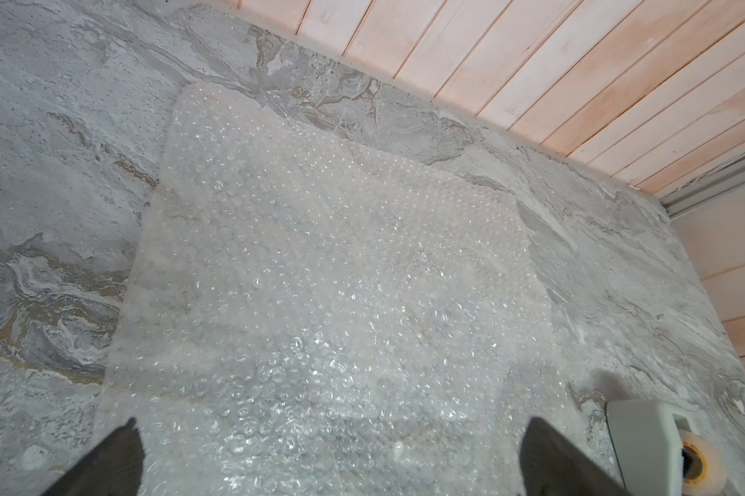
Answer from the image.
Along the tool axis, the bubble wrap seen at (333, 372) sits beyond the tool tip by 0.134 meters.
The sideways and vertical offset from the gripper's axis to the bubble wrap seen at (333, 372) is 0.002 meters right and 0.125 meters down.
